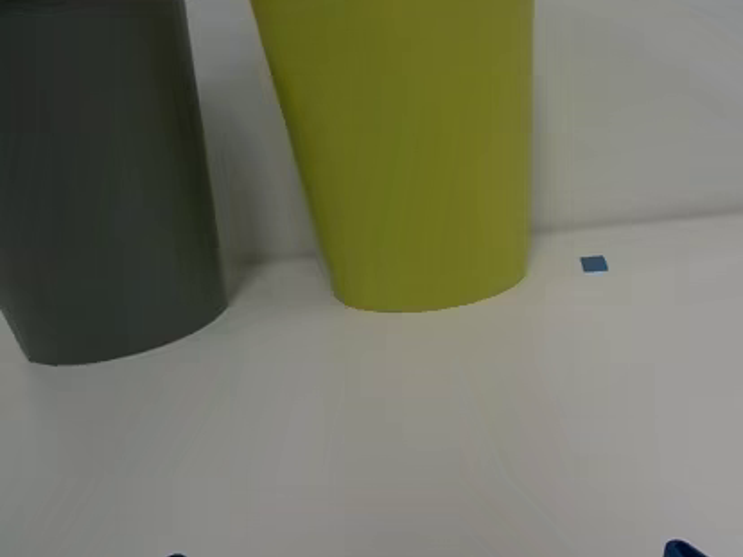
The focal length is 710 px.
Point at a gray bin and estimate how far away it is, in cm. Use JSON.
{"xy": [99, 175], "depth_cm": 44.4}
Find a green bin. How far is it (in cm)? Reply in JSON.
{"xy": [404, 130], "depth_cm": 44.4}
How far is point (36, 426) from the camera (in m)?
0.407
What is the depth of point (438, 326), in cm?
47.5
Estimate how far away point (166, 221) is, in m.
0.485
